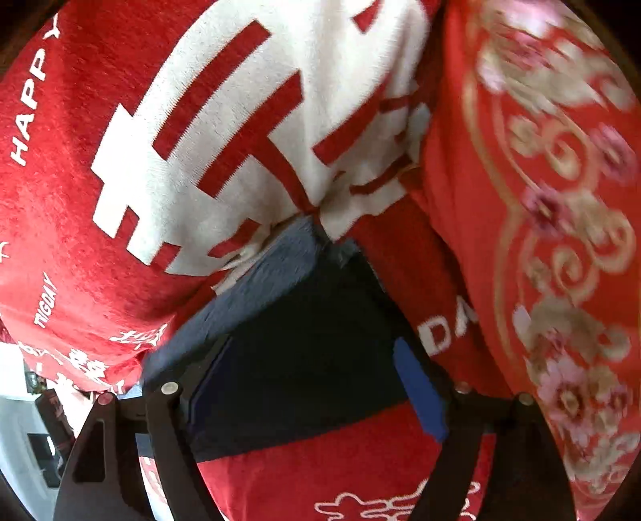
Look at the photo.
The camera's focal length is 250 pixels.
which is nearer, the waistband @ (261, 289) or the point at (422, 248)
The point at (422, 248)
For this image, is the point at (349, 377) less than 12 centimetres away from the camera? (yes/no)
No
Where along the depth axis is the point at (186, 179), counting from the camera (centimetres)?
15.7 centimetres
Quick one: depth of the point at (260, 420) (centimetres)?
22.7 centimetres
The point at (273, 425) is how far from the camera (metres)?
0.218 metres
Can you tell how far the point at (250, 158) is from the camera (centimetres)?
15.8 centimetres
